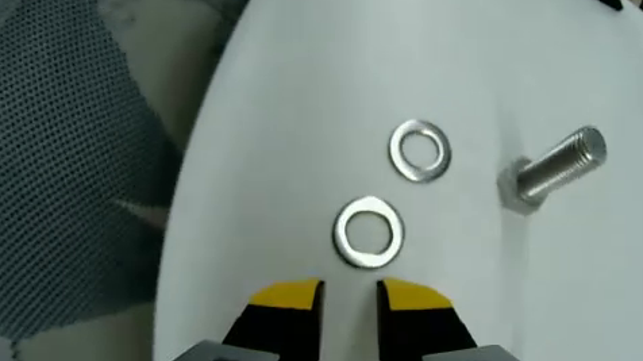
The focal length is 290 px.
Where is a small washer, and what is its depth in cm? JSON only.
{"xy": [366, 204], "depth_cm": 14.0}
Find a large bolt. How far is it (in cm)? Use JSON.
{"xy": [526, 183], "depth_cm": 12.6}
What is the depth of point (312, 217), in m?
0.139
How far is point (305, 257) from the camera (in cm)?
13.1
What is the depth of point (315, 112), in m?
0.161
